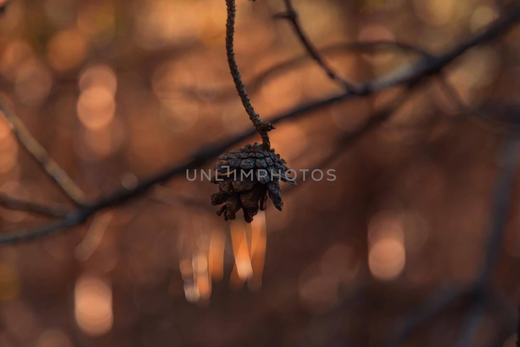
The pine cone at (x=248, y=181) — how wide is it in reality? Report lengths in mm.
~42 mm.
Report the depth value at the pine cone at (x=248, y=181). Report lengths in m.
~0.239 m.
